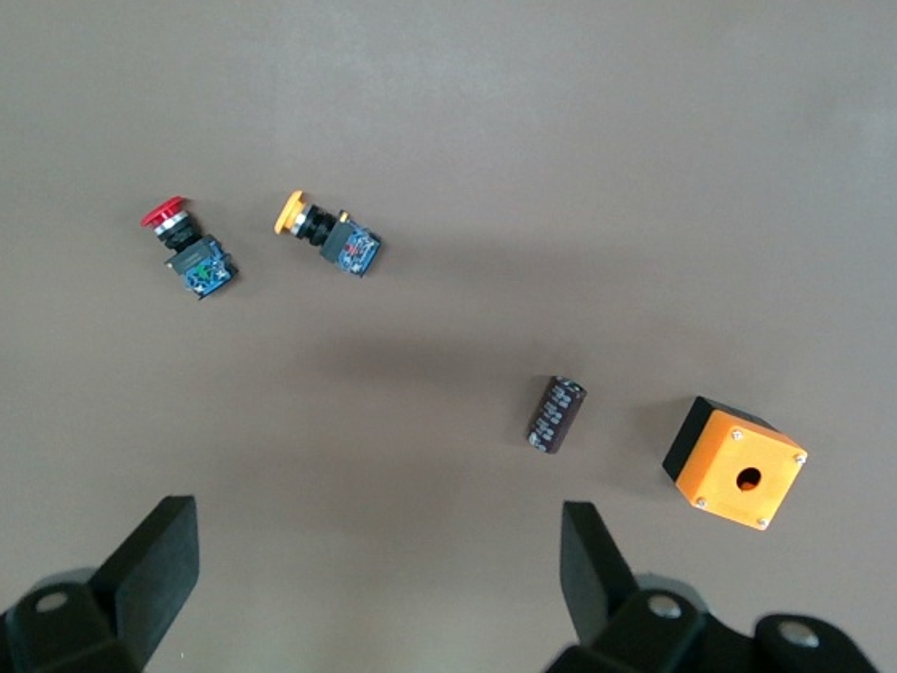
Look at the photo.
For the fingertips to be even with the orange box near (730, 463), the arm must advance 13 inches.
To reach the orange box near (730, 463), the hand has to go right.
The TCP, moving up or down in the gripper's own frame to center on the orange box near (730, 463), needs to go 5 inches down.
